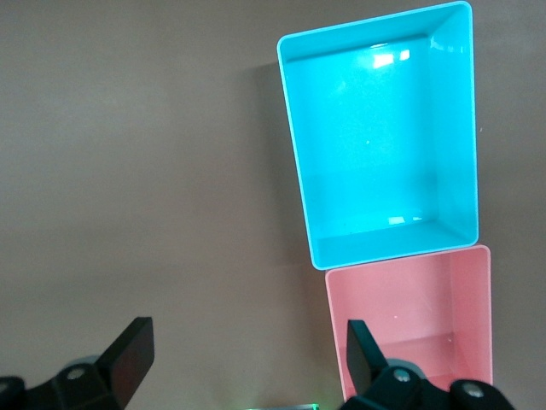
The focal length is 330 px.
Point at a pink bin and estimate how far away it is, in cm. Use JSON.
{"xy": [423, 305], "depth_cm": 60.0}
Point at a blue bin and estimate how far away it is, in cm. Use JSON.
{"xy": [380, 89], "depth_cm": 51.1}
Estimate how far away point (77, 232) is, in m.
0.578
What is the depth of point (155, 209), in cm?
56.5
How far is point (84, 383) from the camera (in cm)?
10.1
